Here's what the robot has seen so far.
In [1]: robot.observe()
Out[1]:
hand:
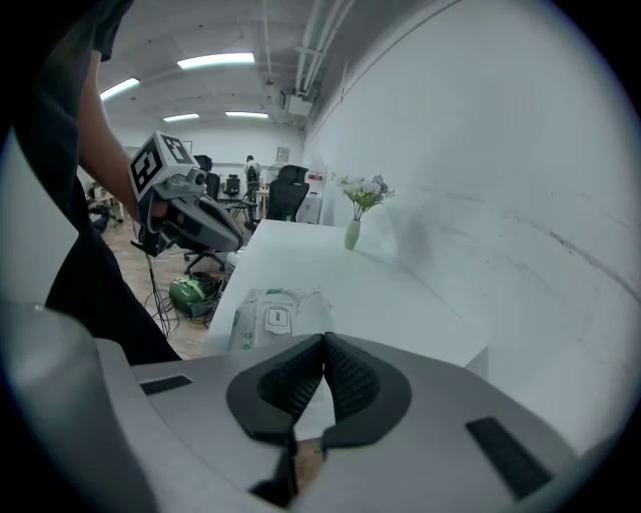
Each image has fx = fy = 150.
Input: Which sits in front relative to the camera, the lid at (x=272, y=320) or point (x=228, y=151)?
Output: the lid at (x=272, y=320)
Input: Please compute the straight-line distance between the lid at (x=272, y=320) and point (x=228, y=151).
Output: about 6055mm
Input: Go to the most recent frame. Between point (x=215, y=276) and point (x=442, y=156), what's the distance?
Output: about 2253mm
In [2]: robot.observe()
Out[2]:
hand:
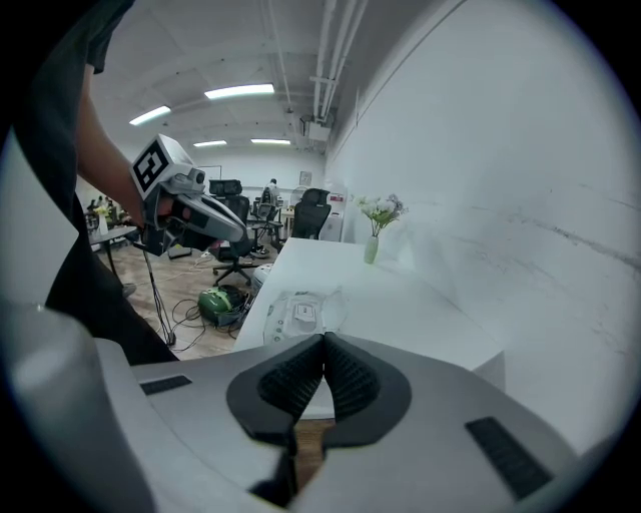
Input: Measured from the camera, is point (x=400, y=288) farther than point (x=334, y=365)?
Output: yes
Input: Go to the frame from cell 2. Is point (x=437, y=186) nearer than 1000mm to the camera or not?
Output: yes
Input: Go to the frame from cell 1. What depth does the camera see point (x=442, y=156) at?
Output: about 441mm
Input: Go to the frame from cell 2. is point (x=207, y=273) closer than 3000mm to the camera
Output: yes
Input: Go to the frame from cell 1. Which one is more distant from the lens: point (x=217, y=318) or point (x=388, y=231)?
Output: point (x=388, y=231)
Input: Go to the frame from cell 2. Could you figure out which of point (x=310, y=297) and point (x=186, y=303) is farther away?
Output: point (x=186, y=303)
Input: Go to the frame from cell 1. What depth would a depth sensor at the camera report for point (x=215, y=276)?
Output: about 1656mm
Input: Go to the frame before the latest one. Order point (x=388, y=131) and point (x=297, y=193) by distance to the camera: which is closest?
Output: point (x=388, y=131)
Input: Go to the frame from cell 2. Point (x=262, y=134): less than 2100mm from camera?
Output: no
